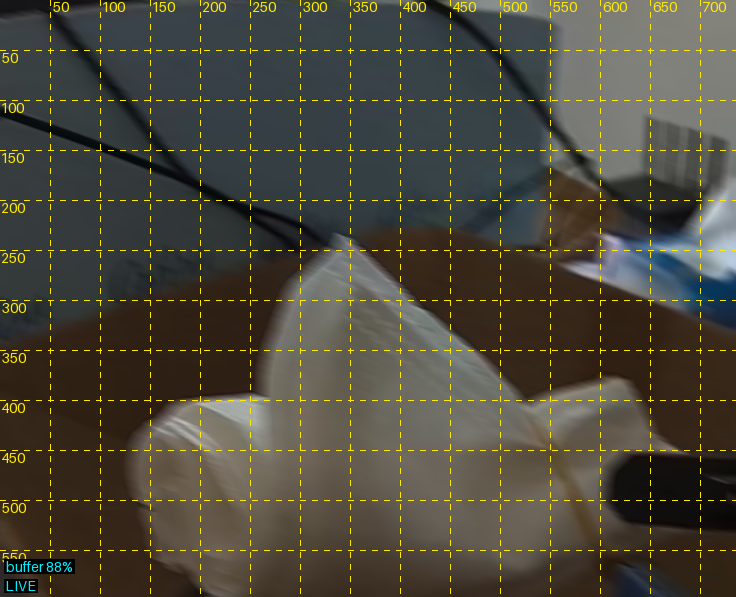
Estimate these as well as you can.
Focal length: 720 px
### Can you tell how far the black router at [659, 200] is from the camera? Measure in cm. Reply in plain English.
Around 171.2 cm.

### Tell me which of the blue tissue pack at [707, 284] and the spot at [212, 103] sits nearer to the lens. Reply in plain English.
I'd say the spot at [212, 103].

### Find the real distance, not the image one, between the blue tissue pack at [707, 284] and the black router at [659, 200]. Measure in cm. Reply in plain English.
Looks like 127.4 cm.

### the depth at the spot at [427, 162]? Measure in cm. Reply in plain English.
It's roughly 47.9 cm from the lens.

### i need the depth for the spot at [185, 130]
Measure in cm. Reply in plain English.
Estimated at 35.4 cm.

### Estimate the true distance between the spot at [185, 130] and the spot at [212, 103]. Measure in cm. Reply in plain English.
approx 2.1 cm

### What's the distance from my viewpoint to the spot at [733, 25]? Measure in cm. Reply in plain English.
I'd estimate 164.3 cm.

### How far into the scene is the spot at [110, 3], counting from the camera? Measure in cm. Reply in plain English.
The camera is 30.8 cm from the spot at [110, 3].

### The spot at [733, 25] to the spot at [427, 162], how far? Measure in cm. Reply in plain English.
Close to 162.0 cm.

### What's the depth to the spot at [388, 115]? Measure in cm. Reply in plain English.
Roughly 44.4 cm.

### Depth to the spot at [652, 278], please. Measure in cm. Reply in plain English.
It's about 54.8 cm away.

